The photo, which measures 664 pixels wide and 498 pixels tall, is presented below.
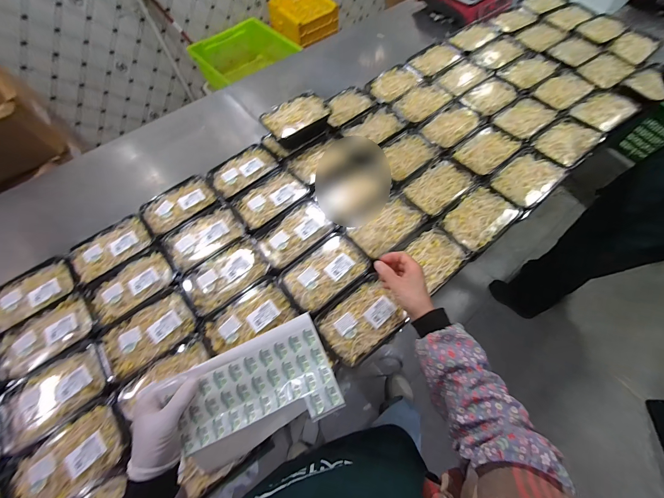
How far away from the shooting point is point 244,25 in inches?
61.47

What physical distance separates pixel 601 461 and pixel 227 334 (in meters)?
1.733

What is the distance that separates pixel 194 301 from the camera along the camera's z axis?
606 millimetres

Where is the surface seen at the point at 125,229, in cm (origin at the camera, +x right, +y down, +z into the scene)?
(-51.1, -4.9, 70.0)

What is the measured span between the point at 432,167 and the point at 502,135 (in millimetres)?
233

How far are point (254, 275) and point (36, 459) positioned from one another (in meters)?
0.465

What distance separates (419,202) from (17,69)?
2110 millimetres

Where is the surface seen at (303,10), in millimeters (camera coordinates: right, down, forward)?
(-202, -1676, 1989)

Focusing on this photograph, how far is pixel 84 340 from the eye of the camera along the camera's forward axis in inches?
22.50

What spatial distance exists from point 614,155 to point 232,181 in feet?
6.692

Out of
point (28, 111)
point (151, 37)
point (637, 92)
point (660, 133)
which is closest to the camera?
point (637, 92)

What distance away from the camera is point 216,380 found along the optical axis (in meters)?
0.366

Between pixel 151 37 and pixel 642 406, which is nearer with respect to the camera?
pixel 642 406

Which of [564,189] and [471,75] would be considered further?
[564,189]

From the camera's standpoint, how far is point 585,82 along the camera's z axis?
0.862 metres

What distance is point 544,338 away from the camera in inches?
56.78

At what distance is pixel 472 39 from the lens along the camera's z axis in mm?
1013

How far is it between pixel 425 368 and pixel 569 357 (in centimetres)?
145.9

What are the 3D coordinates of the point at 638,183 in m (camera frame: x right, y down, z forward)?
(0.973, -0.208, 0.898)

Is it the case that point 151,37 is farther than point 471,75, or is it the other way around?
point 151,37

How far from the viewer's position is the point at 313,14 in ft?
6.488

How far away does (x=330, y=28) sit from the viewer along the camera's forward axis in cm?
204.2

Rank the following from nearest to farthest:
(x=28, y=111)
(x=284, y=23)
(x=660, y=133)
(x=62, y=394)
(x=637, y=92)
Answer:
(x=62, y=394) < (x=637, y=92) < (x=28, y=111) < (x=660, y=133) < (x=284, y=23)
